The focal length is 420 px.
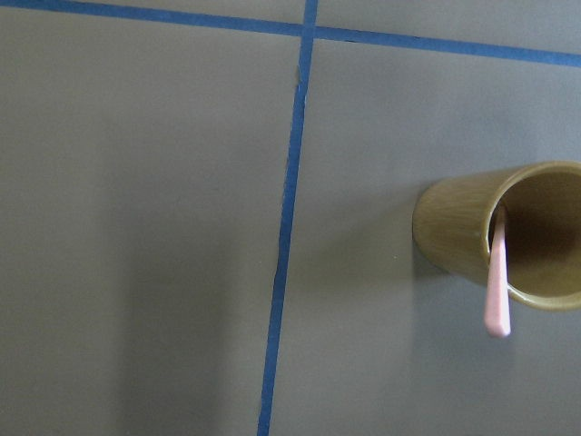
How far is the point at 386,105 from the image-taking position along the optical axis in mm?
351

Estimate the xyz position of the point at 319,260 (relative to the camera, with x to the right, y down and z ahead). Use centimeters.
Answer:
(2.3, 3.7, 35.6)

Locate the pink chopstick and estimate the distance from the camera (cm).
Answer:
(497, 286), 18.4 cm

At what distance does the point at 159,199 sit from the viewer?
0.35 metres

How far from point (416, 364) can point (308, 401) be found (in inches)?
3.86

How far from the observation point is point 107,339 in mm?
360

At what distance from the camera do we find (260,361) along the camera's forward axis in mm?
360

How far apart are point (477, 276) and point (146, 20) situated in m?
0.32

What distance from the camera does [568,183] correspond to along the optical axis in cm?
24.6

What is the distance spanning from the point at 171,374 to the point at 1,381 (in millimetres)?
148

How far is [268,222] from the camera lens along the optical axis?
355 millimetres

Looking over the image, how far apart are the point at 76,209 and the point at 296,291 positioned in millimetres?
199

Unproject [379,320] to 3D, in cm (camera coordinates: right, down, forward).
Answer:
(7.5, 8.8, 35.8)

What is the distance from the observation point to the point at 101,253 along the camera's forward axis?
35.7cm

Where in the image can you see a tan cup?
[458, 241]

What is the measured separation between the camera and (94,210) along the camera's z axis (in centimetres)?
35.6
